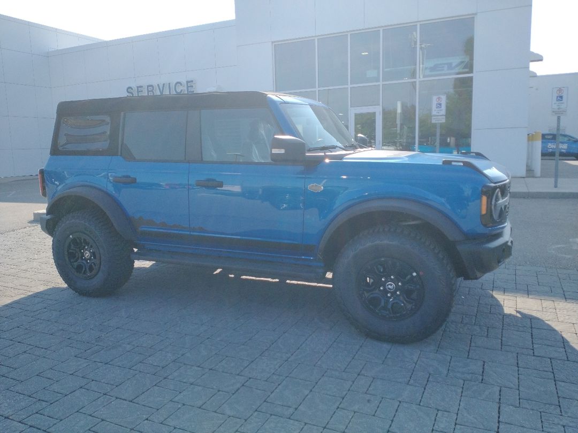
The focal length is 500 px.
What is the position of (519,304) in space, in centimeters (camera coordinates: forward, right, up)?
(479, 221, -84)

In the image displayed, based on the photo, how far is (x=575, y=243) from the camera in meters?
7.26

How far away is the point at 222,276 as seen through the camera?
6.04m

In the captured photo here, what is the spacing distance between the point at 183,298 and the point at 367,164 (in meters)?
2.47

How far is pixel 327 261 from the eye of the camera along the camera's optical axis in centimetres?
435

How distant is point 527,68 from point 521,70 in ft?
0.66

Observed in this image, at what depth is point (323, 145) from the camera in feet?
15.5

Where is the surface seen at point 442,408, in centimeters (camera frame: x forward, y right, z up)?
(303, 93, -116)

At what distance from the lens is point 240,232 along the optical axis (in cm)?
450

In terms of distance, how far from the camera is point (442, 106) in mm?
13047

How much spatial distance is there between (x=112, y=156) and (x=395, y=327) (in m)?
3.29

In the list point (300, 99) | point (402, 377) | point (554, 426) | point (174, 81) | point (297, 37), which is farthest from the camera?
point (174, 81)

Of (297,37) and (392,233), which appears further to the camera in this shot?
(297,37)

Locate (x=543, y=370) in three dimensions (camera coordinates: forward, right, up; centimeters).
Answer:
(347, 176, -107)

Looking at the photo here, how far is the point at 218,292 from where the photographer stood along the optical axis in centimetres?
541

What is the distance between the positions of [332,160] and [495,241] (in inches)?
57.0

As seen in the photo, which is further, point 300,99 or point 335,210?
point 300,99

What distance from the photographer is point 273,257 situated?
176 inches

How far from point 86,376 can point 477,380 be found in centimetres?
270

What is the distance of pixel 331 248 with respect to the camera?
171 inches

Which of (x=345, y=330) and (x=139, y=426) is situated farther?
(x=345, y=330)

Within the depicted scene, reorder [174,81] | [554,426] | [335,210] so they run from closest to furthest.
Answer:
[554,426]
[335,210]
[174,81]

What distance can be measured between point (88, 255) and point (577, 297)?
16.3 ft
